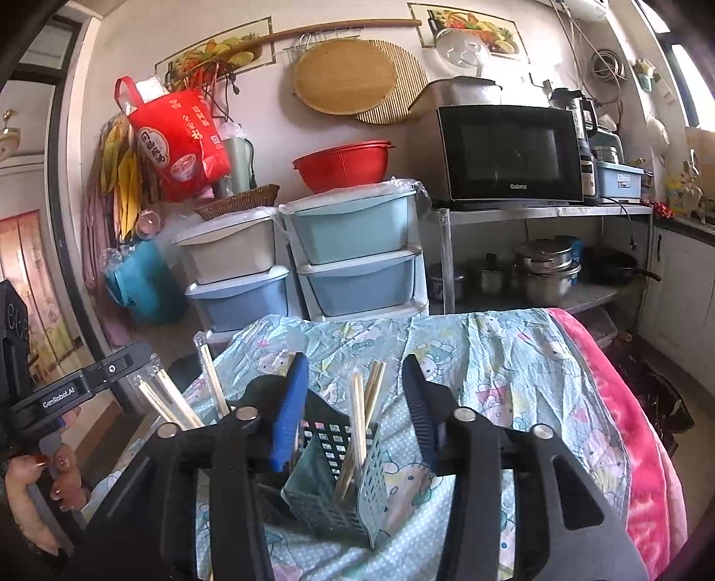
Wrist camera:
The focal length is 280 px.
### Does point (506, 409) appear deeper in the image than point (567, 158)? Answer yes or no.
no

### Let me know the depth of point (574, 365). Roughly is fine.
about 33 cm

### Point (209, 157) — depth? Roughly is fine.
about 72 cm

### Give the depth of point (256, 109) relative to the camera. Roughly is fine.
about 82 cm

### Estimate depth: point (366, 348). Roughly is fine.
about 52 cm

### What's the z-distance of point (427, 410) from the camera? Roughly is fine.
about 8 cm

